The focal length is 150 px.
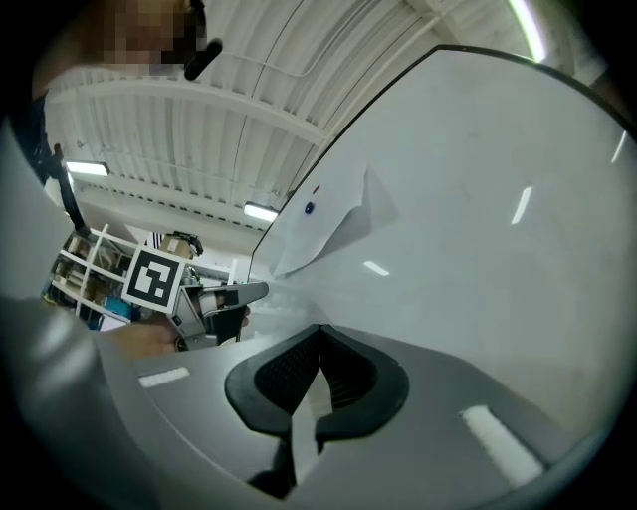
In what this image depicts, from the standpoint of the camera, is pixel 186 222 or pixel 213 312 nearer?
pixel 213 312

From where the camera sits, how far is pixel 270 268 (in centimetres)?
49.0

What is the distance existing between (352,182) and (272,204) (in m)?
2.17

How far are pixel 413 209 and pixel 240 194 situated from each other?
2344 mm

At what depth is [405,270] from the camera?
0.416ft

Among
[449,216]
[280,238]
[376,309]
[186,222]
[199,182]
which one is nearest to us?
[449,216]

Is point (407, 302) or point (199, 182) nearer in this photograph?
point (407, 302)

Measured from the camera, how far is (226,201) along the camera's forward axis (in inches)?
80.87

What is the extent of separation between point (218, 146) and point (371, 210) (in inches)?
78.08

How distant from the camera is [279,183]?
1.83 meters

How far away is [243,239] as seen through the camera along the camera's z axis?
2.54 m

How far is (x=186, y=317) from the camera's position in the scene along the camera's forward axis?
0.400 ft

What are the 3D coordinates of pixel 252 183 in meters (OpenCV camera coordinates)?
(-0.901, -0.910, 1.795)

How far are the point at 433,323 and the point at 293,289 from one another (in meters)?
0.26

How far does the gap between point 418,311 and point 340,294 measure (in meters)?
0.10

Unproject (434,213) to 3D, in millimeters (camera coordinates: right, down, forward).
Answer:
(105, -35, 115)

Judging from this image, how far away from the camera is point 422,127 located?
5.38 inches

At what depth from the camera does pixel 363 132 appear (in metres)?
0.25

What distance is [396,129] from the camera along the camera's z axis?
0.17m

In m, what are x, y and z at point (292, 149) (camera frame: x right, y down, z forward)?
(-0.302, -1.111, 1.429)

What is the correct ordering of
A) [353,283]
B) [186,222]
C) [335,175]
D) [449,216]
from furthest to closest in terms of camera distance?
[186,222]
[335,175]
[353,283]
[449,216]

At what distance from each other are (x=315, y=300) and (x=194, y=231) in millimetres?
2885

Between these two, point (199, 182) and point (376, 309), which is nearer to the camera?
point (376, 309)
